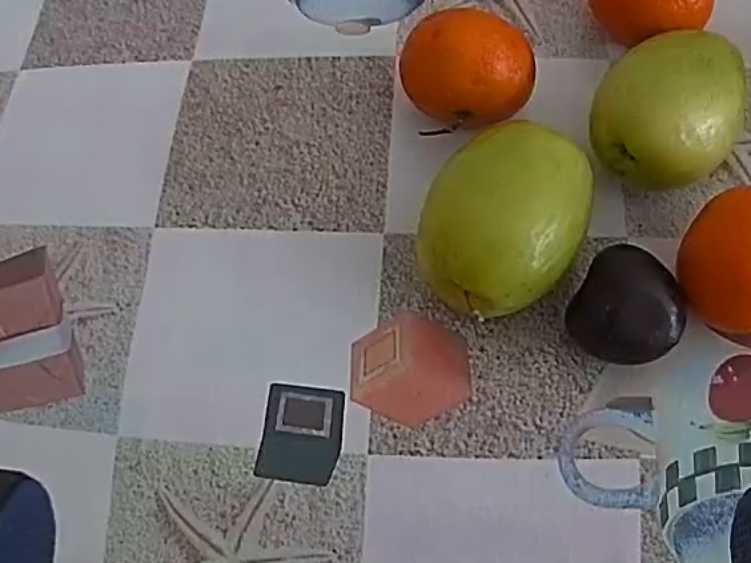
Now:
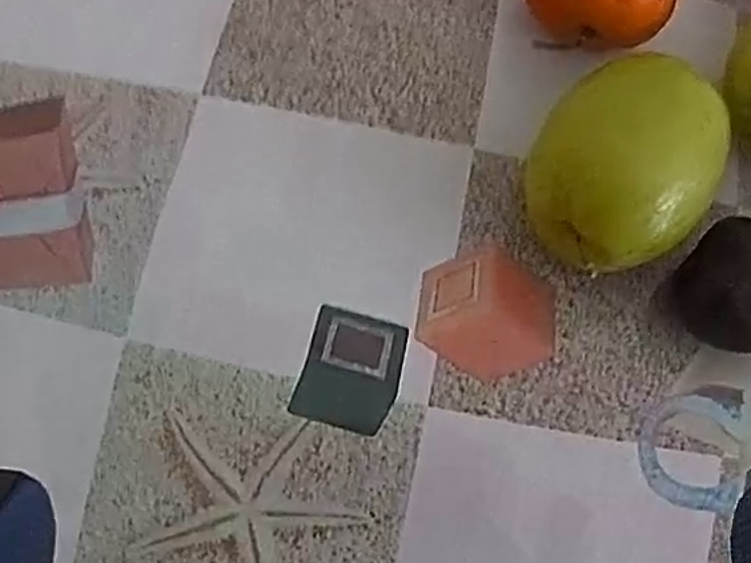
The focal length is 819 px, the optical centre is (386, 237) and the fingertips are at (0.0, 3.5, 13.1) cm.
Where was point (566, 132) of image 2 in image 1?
[438, 205]
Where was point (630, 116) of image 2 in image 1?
[486, 180]
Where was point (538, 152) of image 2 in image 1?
[422, 226]
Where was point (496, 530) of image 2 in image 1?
[441, 551]
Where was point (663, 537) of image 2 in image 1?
[596, 537]
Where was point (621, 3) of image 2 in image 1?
[479, 84]
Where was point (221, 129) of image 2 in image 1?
[174, 253]
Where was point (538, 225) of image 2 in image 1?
[436, 287]
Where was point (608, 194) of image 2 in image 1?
[475, 250]
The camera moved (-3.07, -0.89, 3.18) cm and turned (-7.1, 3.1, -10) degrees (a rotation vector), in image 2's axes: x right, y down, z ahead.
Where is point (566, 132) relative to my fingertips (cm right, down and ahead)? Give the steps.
In image 1: (438, 205)
Lens distortion: small
Without the rotation = (438, 205) rotated by (7.1, -3.1, 10) degrees = (408, 109)
Shift in x = 408 - 566 = -158 px
Pixels from centre = 408 - 386 = 22 px
Depth = (focal length · move right - pixels from centre · move ahead) / shift = (819 · (-3.07) - 22 · 3.18) / (-158) = (-2514.33 - 69.96) / (-158) = -2584.29 / (-158) = 16.4 cm
Right of the camera = (x - centre x) · depth / focal length = (566 - 386) · 16.4 / 819 = 3.6 cm
Down from the camera = (y - centre y) · depth / focal length = (132 - 237) · 16.4 / 819 = -2.1 cm
From the fingertips = (right, down, depth) - fingertips = (3.6, -2.1, 16.4) - (0.0, 3.5, 13.1) = (3.6, -5.6, 3.3) cm
Would the fingertips close on that exact spot? no
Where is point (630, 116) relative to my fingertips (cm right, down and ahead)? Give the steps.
In image 1: (486, 180)
Lens distortion: small
Without the rotation = (486, 180) rotated by (7.1, -3.1, 10) degrees = (460, 92)
Shift in x = 460 - 630 = -170 px
Pixels from centre = 460 - 386 = 74 px
Depth = (focal length · move right - pixels from centre · move ahead) / shift = (819 · (-3.07) - 74 · 3.18) / (-170) = (-2514.33 - 235.32) / (-170) = -2749.65 / (-170) = 16.2 cm
Right of the camera ≈ 5.0 cm
Down from the camera ≈ -2.5 cm
From the fingertips = (right, down, depth) - fingertips = (5.0, -2.5, 16.2) - (0.0, 3.5, 13.1) = (5.0, -6.0, 3.1) cm
Would the fingertips close on that exact spot? no
